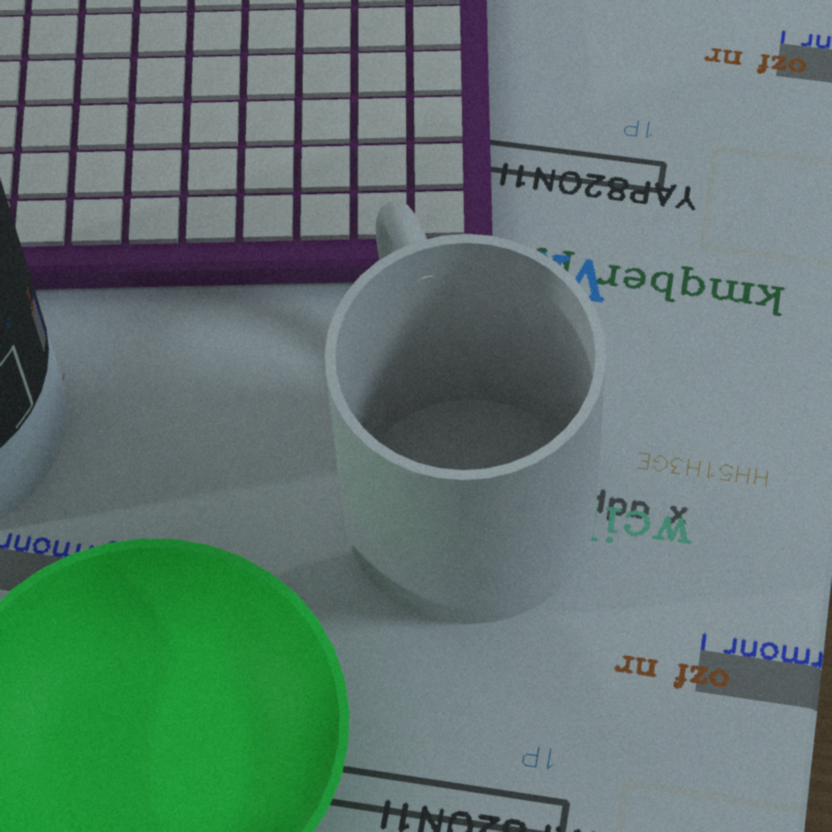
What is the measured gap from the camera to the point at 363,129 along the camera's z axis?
0.905 metres

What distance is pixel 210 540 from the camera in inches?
33.60

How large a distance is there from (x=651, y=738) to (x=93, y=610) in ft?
0.578

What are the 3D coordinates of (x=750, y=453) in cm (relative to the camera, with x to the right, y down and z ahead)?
(10.8, 1.2, 86.2)

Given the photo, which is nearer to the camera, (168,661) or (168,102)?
(168,661)

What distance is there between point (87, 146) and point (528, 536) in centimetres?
22.4

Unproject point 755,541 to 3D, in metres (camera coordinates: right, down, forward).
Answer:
(0.107, 0.040, 0.848)

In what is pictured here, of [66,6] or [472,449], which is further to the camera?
[66,6]

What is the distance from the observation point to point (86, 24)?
3.048 feet

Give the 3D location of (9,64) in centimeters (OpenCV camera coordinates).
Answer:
(-14.0, -12.1, 92.2)

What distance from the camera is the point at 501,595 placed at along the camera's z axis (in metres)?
0.821

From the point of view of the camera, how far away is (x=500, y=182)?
35.96 inches

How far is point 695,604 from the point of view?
0.838m

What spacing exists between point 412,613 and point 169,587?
0.251 feet

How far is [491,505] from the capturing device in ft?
2.506

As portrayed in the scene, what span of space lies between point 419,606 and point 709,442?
0.111 meters

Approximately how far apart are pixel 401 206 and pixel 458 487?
0.337 feet

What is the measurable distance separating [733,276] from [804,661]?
0.139m

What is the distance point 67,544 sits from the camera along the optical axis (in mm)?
854

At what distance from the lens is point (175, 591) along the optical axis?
0.828 meters
